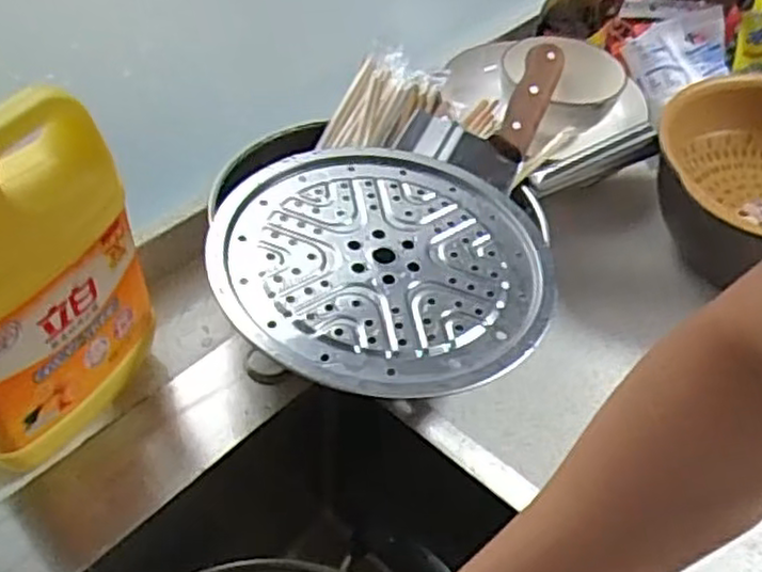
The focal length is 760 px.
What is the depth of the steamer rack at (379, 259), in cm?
54.5
